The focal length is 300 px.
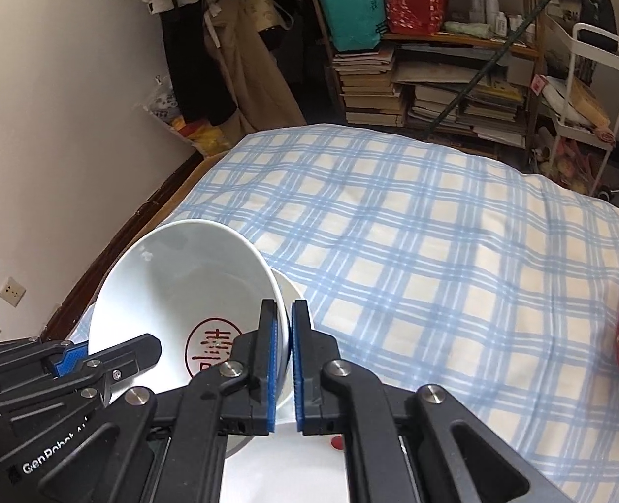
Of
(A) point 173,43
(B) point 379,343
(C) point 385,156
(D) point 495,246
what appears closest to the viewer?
(B) point 379,343

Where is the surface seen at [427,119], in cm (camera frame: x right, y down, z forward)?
(39.9, -42.3, 88.2)

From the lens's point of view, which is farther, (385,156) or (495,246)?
(385,156)

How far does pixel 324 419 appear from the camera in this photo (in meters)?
0.07

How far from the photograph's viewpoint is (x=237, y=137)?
3.381ft

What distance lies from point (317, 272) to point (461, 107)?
0.87 meters

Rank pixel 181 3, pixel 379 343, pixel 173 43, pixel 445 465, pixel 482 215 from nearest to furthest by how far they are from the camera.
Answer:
pixel 445 465 < pixel 379 343 < pixel 482 215 < pixel 181 3 < pixel 173 43

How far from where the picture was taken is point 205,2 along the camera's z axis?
0.64 m

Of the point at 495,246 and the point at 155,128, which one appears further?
the point at 155,128

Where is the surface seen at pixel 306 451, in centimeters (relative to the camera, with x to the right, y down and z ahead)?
(0.1, 15.7, 20.1)

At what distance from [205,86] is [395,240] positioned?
85.9 cm

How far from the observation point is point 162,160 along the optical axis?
3.571 ft

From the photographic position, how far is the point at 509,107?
717 mm

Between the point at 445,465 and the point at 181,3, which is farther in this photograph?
the point at 181,3

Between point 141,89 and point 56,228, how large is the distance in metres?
0.60

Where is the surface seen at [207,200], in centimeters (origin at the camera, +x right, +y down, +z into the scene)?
(-15.1, -7.4, 42.8)

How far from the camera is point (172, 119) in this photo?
0.92 metres

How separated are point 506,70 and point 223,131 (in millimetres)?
995

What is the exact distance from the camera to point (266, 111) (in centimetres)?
98.3

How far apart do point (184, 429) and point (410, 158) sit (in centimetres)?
38.7

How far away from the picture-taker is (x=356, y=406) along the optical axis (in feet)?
0.22

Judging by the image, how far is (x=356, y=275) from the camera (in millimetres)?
290

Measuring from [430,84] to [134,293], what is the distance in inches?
38.15
